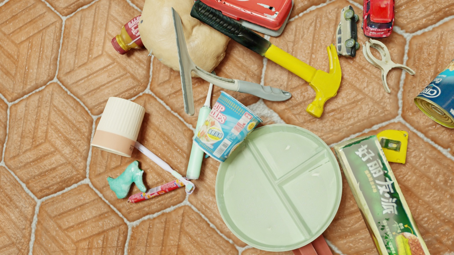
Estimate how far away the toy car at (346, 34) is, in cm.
58.8
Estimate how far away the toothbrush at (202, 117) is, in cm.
65.7
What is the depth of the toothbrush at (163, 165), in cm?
67.8
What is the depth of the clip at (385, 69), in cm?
57.5
